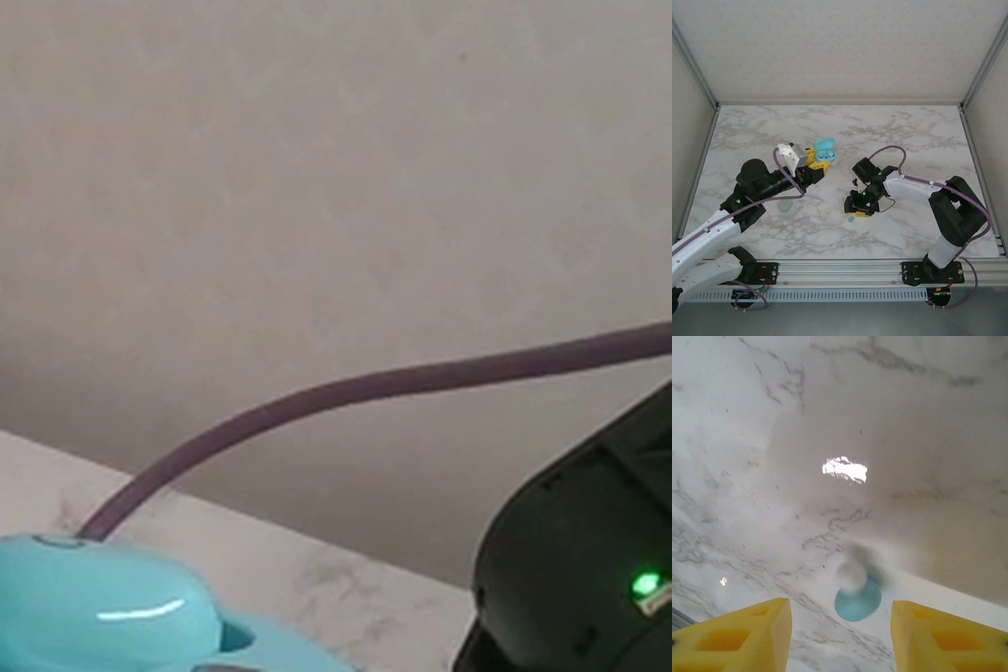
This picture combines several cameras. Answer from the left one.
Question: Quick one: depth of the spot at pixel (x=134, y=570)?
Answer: 0.094 metres.

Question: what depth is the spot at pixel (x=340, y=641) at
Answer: 0.672 metres.

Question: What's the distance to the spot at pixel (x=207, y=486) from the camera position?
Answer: 0.874 metres.

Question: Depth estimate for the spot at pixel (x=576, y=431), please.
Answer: 0.768 metres.

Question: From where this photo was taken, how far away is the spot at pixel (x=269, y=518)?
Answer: 0.861 metres.

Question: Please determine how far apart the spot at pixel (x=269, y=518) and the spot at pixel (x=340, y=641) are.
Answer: 0.198 metres.

